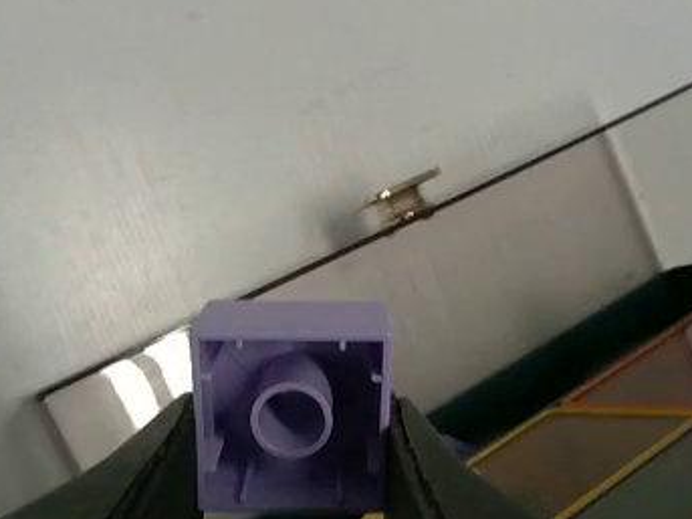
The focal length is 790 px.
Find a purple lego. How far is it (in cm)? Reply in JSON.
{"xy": [291, 374], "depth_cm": 13.2}
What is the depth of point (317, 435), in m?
0.134
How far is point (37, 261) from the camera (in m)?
0.312
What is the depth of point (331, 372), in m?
0.135
